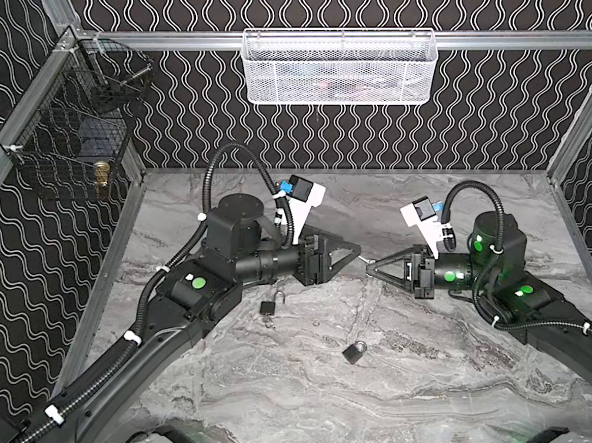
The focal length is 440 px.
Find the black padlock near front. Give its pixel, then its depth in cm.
(266, 308), 95.9 cm
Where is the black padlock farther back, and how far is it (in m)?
(353, 353), 0.897 m
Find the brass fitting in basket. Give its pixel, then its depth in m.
(101, 167), 0.825 m
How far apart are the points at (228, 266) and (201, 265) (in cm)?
5.0
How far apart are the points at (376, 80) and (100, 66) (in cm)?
62.4
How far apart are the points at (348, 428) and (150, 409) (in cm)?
37.7
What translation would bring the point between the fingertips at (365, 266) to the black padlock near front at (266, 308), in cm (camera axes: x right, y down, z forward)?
-19.1, 12.0, 26.3
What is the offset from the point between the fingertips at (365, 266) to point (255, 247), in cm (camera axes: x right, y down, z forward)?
-15.4, -3.9, -12.7
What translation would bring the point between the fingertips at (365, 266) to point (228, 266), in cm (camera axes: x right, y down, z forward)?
-18.4, -1.7, -15.3
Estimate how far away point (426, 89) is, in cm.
92.1
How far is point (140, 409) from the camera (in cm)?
83.6
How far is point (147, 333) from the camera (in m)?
0.478
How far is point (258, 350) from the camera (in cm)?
90.9
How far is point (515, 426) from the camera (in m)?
0.821
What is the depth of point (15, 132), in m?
0.738
